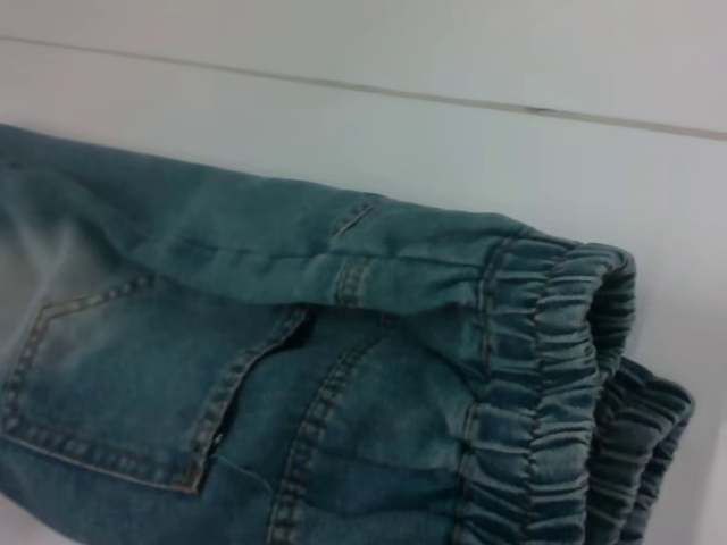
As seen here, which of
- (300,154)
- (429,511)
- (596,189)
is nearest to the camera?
(429,511)

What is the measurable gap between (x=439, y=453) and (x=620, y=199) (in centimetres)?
14.8

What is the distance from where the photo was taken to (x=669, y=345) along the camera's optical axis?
0.28 meters

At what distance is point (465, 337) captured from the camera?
0.868 feet

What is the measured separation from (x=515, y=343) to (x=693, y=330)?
3.18 inches

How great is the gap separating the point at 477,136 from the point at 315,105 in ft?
0.36

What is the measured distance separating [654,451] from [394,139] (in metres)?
0.21

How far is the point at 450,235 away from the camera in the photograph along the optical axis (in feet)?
0.92

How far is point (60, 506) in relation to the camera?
30.1 cm

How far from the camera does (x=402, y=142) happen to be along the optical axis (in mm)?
374

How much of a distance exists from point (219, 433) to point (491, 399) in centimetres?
11.3

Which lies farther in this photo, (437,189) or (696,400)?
(437,189)

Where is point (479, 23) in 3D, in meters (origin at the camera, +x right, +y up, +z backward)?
(0.064, 0.147, -0.406)

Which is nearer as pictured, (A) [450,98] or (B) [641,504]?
(B) [641,504]

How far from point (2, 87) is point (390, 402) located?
44.8 centimetres

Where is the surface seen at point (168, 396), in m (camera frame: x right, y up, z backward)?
(-0.088, -0.053, -0.300)

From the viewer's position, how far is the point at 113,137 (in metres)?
0.46

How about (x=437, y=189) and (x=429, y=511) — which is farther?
(x=437, y=189)

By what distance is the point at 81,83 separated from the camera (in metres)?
0.51

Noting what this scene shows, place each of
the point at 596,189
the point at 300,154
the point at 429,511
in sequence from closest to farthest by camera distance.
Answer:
the point at 429,511 → the point at 596,189 → the point at 300,154

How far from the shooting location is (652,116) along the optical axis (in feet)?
1.09

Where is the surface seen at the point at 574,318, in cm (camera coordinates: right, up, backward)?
(6.9, -1.5, -23.5)

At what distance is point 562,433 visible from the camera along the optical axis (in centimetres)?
23.0
